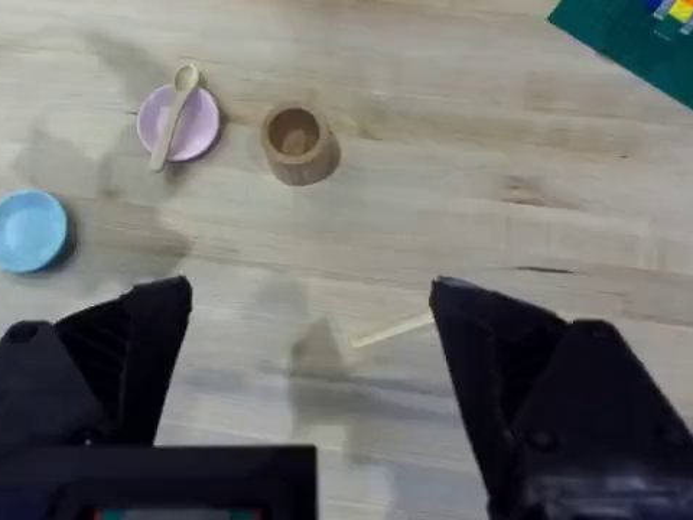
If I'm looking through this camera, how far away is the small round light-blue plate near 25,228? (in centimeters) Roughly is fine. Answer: The depth is 48 cm.
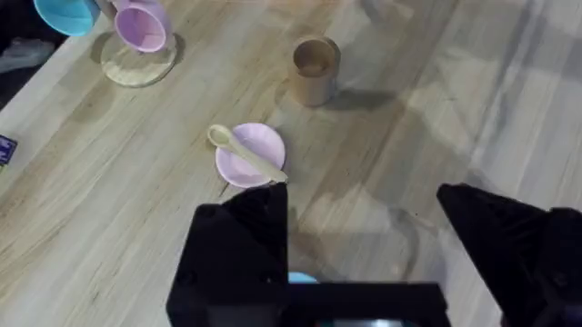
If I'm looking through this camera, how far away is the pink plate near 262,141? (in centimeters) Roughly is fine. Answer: The depth is 38 cm.
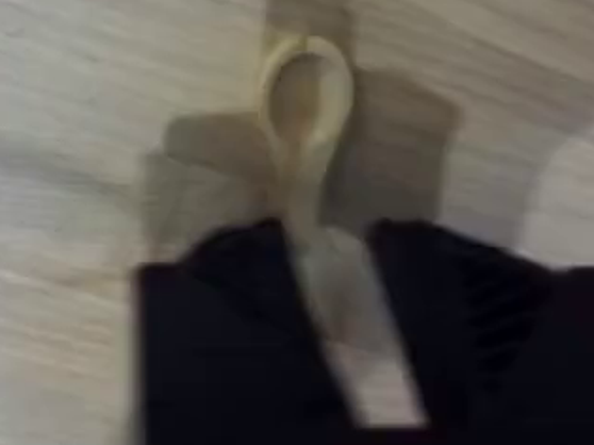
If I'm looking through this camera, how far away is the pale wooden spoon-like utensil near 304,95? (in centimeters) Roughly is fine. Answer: The depth is 19 cm.
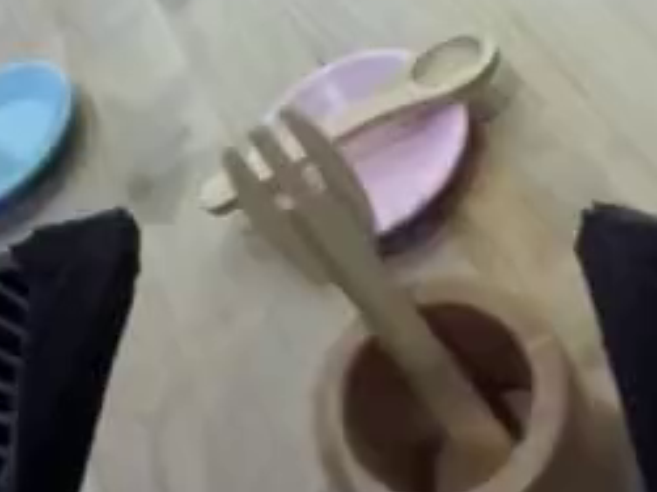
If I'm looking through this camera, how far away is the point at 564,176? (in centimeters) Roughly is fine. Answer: The depth is 29 cm.
